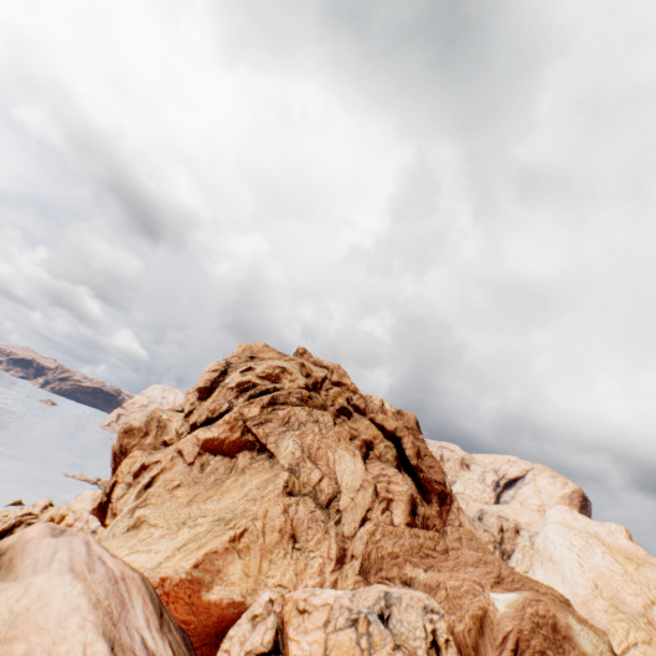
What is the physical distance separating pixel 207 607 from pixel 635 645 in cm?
2815

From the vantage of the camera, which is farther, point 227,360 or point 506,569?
point 227,360

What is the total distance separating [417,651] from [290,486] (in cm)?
1428

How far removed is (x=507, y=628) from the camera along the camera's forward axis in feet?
68.0

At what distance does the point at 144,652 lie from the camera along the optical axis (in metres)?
1.98

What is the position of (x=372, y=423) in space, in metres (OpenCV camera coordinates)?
(4.95, 11.16, 42.95)

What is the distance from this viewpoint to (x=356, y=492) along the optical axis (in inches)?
1326

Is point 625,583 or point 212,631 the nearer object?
point 212,631

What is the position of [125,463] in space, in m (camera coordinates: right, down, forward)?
(-18.64, 13.03, 36.40)

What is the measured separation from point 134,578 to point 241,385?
35548 millimetres

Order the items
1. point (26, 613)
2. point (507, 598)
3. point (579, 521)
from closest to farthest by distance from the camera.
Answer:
point (26, 613), point (507, 598), point (579, 521)

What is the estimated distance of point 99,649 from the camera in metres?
1.83

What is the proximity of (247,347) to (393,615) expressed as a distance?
94.2ft

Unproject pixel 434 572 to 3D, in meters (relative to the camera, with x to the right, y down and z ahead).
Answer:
(7.21, 16.86, 25.54)

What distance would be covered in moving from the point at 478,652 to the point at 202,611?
16.9 meters

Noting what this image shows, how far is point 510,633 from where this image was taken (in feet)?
67.3

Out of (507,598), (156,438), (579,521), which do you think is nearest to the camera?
(507,598)

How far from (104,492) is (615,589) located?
4361 cm

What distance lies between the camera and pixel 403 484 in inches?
1485

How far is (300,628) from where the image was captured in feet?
71.2

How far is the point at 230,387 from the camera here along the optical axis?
1460 inches

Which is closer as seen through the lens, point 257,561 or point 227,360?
point 257,561

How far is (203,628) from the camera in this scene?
24654 mm
